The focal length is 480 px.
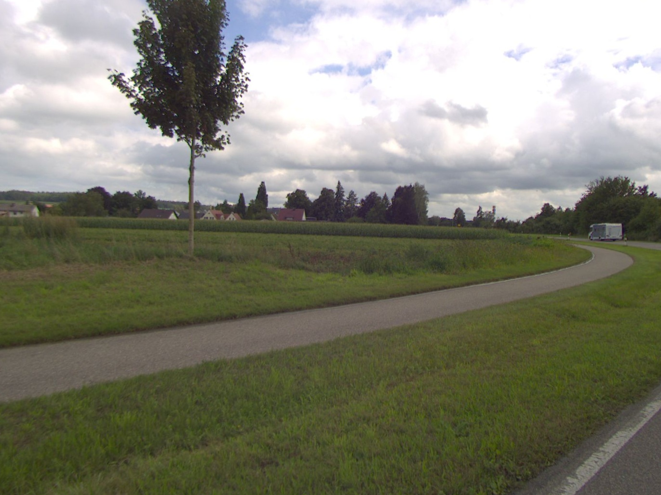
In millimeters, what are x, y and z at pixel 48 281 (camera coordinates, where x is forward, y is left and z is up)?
(9480, 5551, -646)

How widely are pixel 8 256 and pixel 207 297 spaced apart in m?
4.96

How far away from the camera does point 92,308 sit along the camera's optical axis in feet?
26.9

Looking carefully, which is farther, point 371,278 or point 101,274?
point 371,278

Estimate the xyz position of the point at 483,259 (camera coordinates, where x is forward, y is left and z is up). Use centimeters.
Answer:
(1939, -618, -47)

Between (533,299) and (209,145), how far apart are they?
8965 mm

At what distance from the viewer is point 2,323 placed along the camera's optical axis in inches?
282

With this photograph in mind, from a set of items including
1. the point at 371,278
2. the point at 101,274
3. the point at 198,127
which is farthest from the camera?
the point at 371,278

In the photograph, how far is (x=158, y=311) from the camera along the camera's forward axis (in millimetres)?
8378

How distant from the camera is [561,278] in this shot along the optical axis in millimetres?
16712

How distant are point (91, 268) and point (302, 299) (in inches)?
188

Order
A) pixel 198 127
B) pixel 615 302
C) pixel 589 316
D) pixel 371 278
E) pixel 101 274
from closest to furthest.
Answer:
pixel 589 316 < pixel 101 274 < pixel 615 302 < pixel 198 127 < pixel 371 278

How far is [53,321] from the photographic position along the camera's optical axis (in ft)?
24.3

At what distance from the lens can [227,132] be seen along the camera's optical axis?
12980 mm

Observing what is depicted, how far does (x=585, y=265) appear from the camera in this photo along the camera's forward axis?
23.6m

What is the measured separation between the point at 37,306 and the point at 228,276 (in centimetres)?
424

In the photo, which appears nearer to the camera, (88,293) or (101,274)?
(88,293)

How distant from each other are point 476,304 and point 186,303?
6.17 m

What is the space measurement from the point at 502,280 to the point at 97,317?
12265 mm

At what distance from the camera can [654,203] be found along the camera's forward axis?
76.4 meters

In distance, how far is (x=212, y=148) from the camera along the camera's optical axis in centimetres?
1284

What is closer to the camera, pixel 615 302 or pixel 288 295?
pixel 288 295

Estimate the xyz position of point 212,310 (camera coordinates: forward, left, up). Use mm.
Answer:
(8861, 2159, -1108)
